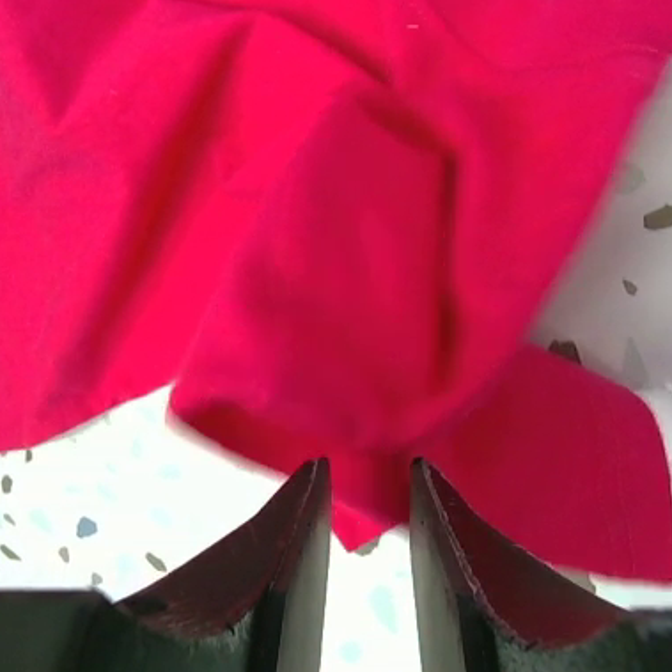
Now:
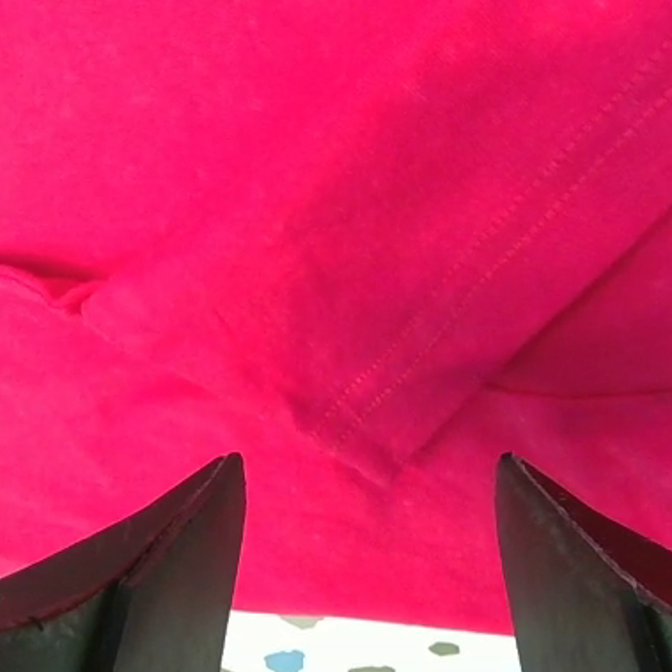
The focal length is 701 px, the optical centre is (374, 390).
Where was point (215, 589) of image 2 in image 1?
on the gripper
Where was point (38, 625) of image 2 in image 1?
on the gripper
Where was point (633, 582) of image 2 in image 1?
on the gripper
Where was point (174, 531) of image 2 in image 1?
on the gripper
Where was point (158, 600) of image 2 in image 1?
on the gripper
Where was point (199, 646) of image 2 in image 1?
on the gripper
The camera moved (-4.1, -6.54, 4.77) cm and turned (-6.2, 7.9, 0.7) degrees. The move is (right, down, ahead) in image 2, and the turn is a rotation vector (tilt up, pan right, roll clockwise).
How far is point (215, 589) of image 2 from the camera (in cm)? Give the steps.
Match in image 1: it moves with the camera, so can't triangulate
Depth by eye: about 12.2 cm
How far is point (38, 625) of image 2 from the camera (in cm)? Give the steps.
Match in image 1: it moves with the camera, so can't triangulate
Depth by eye: about 6.1 cm
